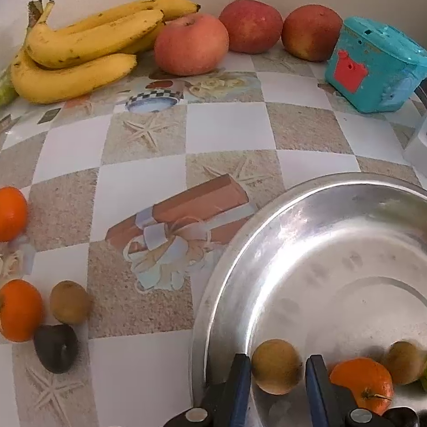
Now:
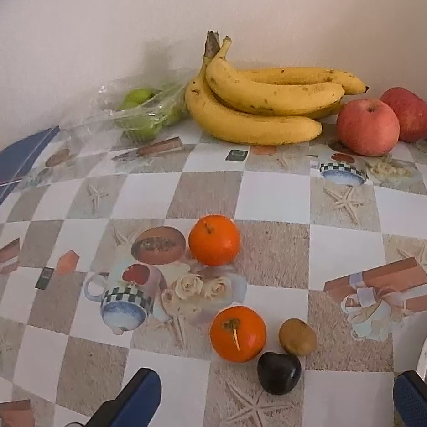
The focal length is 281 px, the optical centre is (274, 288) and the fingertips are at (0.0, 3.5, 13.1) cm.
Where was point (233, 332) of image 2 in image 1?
out of view
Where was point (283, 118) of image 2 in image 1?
[91, 62]
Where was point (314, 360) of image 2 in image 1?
[96, 326]
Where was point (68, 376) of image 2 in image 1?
out of view
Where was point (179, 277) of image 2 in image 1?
out of view
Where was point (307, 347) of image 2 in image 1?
[67, 313]
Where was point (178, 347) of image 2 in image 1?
out of view
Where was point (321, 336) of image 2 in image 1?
[101, 296]
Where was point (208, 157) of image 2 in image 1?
[24, 126]
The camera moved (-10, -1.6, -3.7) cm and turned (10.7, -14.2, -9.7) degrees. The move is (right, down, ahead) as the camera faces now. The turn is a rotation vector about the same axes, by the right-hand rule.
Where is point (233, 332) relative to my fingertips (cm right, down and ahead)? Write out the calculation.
In image 1: out of view, so can't triangulate
Depth ≈ 16.6 cm
Right of the camera = (x − centre x) × depth ÷ focal length = (233 − 274) × 16.6 ÷ 281 = -2.4 cm
Down from the camera = (y − centre y) × depth ÷ focal length = (332 − 288) × 16.6 ÷ 281 = 2.6 cm
Offset = (right, down, depth) − fingertips = (-2.4, 2.6, 16.6) − (0.0, 3.5, 13.1) = (-2.4, -0.9, 3.5) cm
Would the fingertips close on that exact spot? no
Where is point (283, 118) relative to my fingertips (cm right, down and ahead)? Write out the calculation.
In image 1: (91, 62)
Lens distortion: too large to triangulate
Depth ≈ 26.7 cm
Right of the camera ≈ 0.9 cm
Down from the camera ≈ -18.7 cm
Offset = (right, down, depth) − fingertips = (0.9, -18.7, 26.7) − (0.0, 3.5, 13.1) = (0.9, -22.2, 13.6) cm
Would the fingertips close on that exact spot? no
